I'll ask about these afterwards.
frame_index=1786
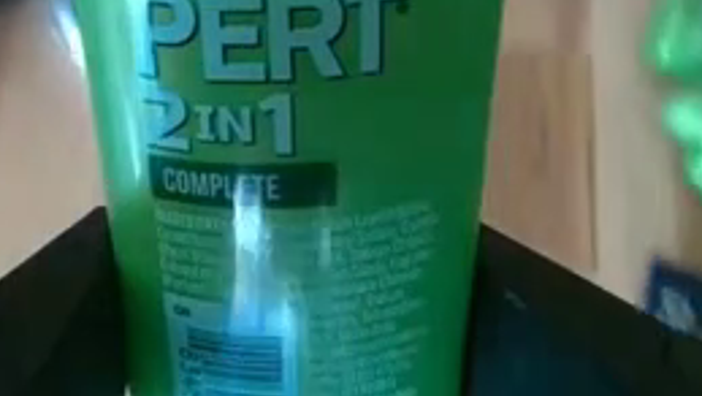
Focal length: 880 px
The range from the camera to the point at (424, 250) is 8.6 centimeters.
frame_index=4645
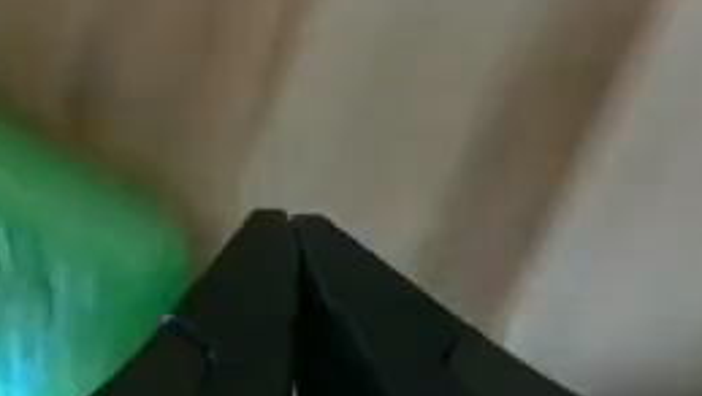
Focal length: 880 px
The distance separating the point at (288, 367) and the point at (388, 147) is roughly 6.1 centimeters.
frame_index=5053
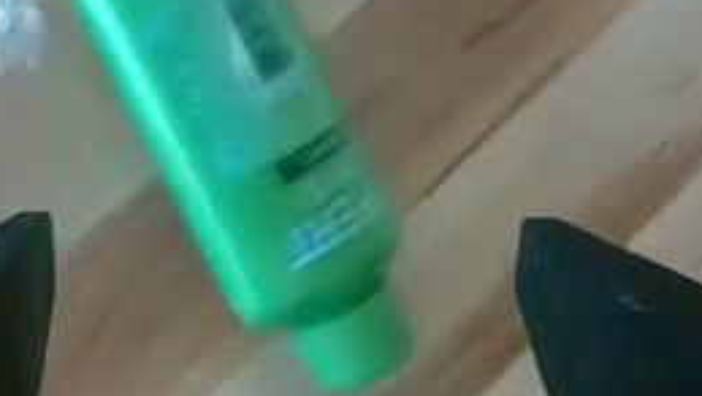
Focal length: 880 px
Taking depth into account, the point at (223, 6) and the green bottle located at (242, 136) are 2.5 centimeters apart.
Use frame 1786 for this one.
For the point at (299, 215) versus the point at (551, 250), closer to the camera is the point at (299, 215).
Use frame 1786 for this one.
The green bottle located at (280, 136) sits 7.5 centimeters from the camera.
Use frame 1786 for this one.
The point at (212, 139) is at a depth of 7.5 centimeters.
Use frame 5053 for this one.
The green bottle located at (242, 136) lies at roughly 16.6 centimeters from the camera.
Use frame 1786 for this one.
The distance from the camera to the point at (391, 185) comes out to 8.0 centimeters.
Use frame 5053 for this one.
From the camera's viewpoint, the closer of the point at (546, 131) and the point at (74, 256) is the point at (74, 256).
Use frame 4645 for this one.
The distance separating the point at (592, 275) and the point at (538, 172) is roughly 1.8 centimeters.
